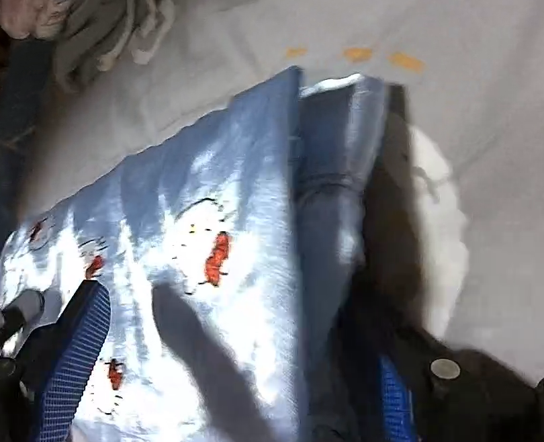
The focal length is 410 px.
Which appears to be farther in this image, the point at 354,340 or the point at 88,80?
the point at 88,80

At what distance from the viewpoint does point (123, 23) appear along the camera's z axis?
372 mm

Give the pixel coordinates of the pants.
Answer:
[223, 296]

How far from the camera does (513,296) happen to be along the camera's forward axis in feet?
0.23

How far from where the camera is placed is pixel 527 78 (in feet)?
0.22

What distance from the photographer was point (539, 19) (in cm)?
6.5

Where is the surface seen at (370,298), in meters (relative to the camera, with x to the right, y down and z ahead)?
(0.024, 0.019, 0.096)

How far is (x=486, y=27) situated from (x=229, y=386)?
0.10 m

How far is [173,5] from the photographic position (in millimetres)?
271

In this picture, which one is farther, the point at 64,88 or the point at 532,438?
the point at 64,88

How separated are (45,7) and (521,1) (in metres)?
0.46

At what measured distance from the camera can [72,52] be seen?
40.9 centimetres

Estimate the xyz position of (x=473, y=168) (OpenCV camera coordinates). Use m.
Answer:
(0.042, -0.010, 0.078)

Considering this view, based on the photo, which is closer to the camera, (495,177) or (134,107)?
(495,177)

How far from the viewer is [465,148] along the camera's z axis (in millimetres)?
79

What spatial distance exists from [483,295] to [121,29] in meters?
0.42

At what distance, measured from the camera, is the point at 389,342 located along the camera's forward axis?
8.5cm

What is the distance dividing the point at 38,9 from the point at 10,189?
471mm
